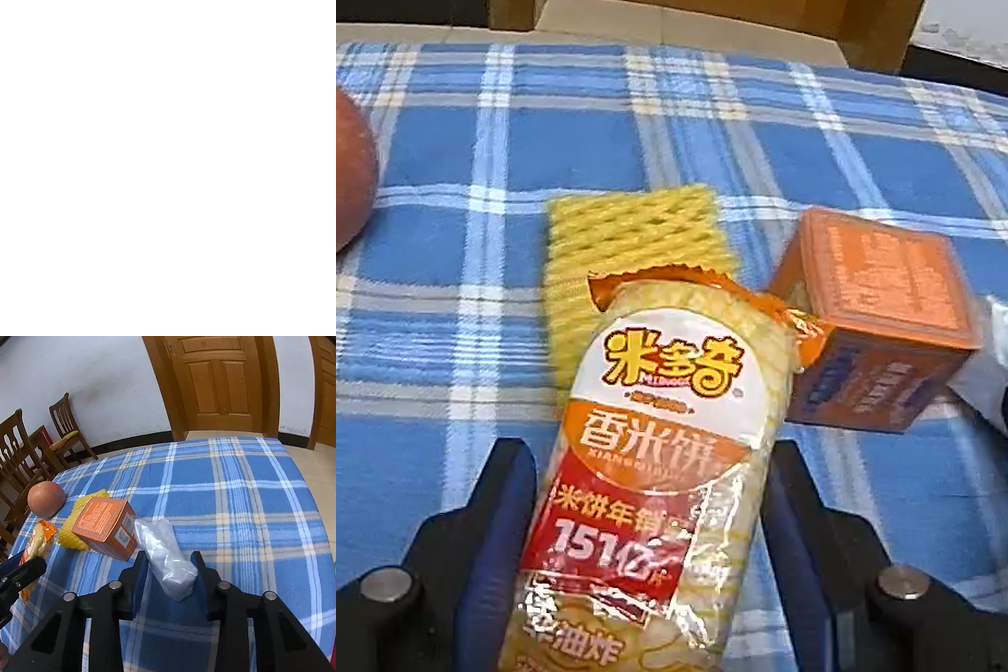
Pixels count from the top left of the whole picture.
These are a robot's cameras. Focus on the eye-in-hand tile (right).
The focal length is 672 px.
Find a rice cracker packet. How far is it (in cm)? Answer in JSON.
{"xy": [652, 492], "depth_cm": 10.6}
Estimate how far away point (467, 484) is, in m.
0.16
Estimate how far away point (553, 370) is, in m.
0.17
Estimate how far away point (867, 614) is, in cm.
7.4
